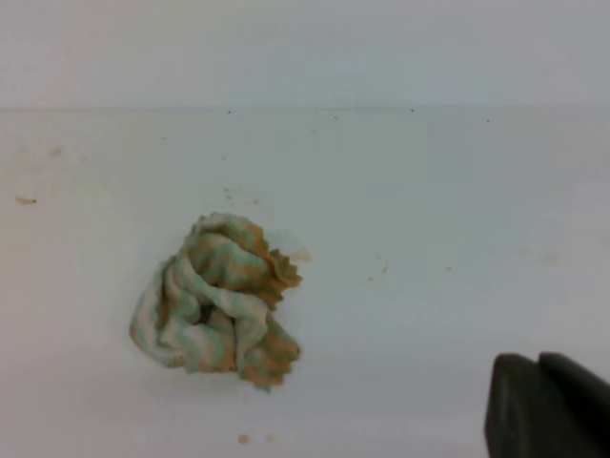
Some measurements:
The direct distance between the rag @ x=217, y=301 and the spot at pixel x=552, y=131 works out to 15 inches.
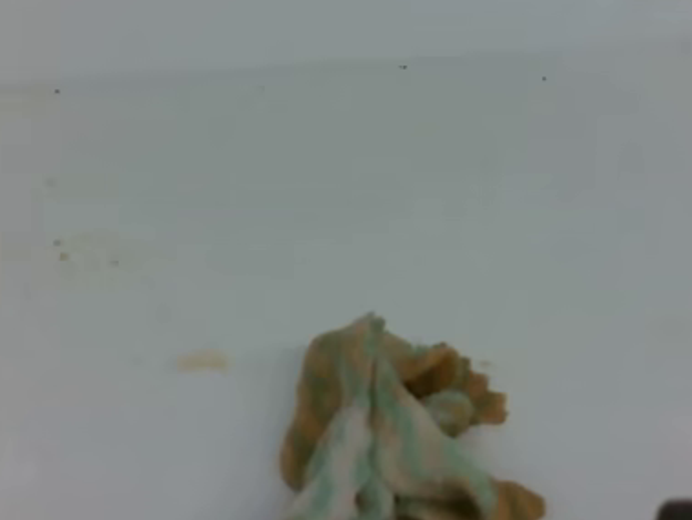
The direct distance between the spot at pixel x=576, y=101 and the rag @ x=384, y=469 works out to 11 inches.
